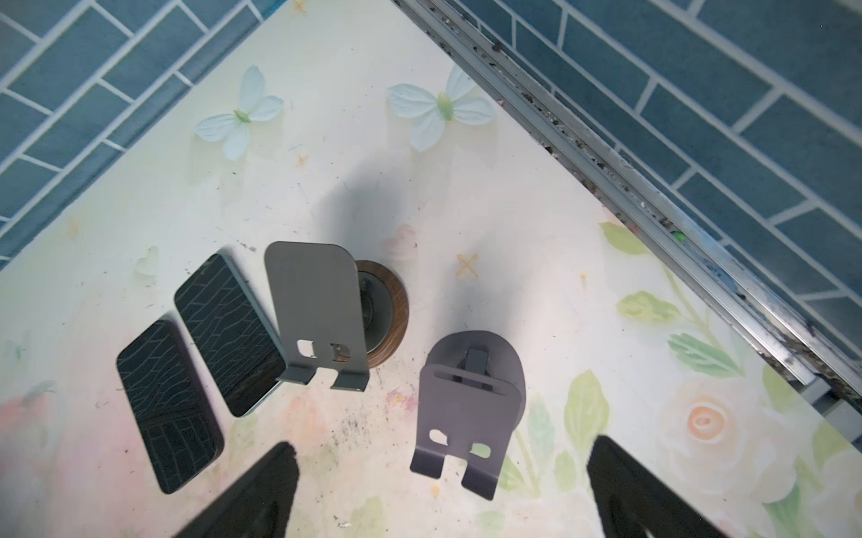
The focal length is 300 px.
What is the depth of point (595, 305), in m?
0.25
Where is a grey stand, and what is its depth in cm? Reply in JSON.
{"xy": [471, 378], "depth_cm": 17.9}
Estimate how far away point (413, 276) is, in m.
0.28
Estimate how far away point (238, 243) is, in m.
0.33
